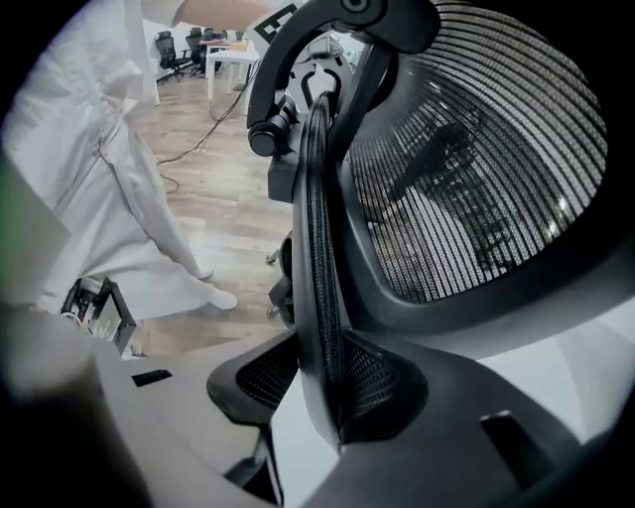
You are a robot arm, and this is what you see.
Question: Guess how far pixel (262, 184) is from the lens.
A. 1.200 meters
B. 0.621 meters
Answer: A

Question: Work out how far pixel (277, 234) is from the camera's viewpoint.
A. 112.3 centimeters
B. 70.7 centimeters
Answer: A

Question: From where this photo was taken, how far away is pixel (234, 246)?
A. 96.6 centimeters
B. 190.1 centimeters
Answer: A

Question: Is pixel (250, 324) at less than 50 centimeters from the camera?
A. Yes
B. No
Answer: B

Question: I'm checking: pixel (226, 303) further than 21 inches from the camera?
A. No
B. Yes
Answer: B

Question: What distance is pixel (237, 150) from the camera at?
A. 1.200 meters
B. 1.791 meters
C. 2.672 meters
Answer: A

